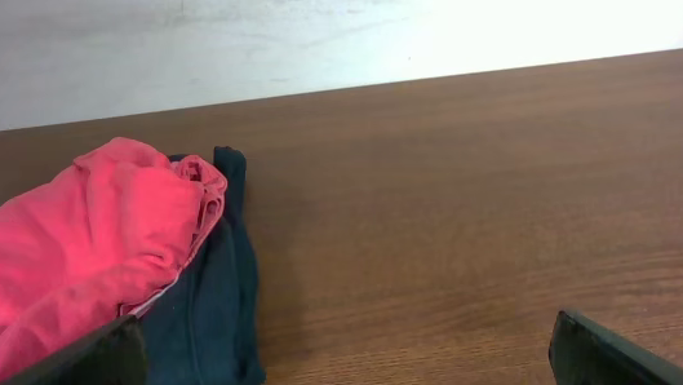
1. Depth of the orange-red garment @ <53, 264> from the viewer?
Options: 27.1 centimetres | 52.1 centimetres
27.1 centimetres
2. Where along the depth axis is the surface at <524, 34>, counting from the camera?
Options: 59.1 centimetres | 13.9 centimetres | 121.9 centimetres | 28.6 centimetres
59.1 centimetres
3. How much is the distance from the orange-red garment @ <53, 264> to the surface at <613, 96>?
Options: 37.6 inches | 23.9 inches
23.9 inches
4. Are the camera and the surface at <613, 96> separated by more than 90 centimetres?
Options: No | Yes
No
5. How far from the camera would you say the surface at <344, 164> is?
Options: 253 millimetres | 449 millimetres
449 millimetres
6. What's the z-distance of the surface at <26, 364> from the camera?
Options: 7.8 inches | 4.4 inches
7.8 inches
